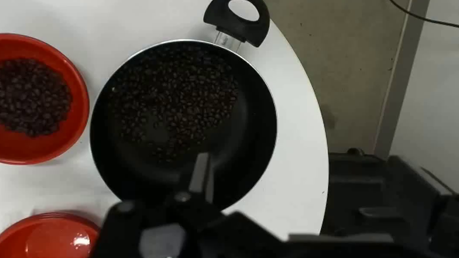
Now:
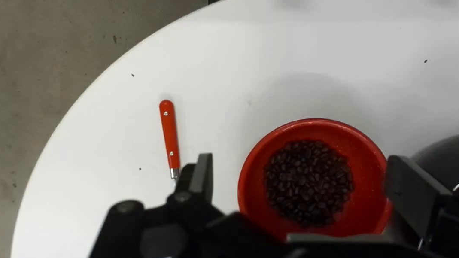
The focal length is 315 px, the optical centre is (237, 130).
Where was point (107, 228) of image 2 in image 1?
on the gripper
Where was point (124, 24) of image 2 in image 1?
out of view
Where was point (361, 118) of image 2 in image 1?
[72, 38]
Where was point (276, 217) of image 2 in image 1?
[1, 131]
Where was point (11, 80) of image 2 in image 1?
out of view
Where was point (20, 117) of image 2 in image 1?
out of view
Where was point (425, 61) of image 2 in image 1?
out of view
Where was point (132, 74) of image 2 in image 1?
out of view
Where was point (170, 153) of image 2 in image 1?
out of view
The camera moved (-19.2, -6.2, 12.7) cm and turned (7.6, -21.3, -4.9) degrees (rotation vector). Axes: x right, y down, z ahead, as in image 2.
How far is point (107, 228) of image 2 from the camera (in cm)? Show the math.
Same point in image 1: it moves with the camera, so can't triangulate
Estimated depth ≈ 9.9 cm
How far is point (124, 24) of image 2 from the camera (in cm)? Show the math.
Same point in image 1: out of view, so can't triangulate
Estimated depth ≈ 111.8 cm
